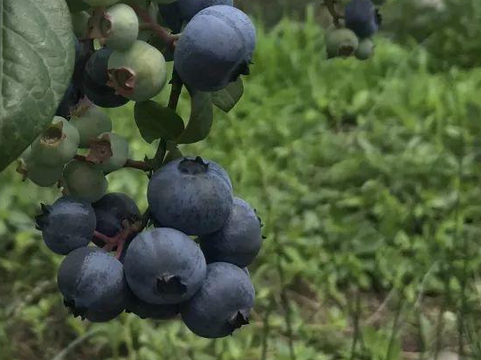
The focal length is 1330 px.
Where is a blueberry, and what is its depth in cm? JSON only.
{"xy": [214, 48], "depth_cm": 26.1}
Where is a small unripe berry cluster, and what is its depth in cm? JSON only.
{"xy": [355, 31], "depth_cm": 40.1}
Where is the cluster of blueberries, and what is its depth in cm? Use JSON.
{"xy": [159, 251], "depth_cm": 27.8}
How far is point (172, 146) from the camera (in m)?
0.295
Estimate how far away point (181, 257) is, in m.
0.278
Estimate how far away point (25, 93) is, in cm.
23.9
